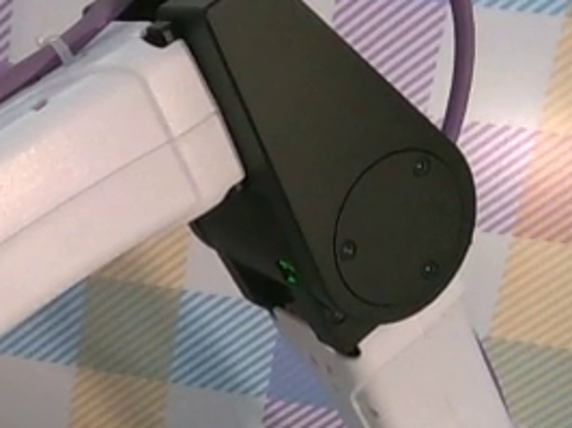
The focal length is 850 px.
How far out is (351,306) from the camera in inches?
10.64

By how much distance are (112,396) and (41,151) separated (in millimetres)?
570

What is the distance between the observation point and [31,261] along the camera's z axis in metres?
0.228

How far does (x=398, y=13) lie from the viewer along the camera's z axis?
2.361 feet

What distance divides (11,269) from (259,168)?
0.077 meters

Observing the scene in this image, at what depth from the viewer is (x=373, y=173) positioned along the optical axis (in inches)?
10.36

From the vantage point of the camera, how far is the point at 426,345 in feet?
1.029

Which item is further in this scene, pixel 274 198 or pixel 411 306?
pixel 411 306

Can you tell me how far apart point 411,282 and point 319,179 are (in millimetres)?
50

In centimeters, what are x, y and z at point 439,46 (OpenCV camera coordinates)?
(11.9, -13.2, 72.5)

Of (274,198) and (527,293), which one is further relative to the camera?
(527,293)

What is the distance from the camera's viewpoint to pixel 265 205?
26.0cm

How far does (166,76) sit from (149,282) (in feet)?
1.710

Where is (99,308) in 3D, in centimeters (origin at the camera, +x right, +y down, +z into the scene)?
(-16.6, 8.4, 74.2)

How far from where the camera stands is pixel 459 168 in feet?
0.913

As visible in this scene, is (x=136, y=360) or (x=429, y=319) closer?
(x=429, y=319)

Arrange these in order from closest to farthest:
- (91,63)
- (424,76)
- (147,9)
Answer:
(91,63), (147,9), (424,76)

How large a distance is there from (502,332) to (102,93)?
1.957 feet

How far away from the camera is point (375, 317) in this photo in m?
0.276

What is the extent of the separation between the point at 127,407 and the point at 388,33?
392 mm

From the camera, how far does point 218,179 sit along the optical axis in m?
0.251

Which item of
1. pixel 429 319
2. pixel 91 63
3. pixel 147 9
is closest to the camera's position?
pixel 91 63

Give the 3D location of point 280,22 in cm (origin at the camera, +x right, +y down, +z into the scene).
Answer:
(-0.2, -5.2, 23.9)
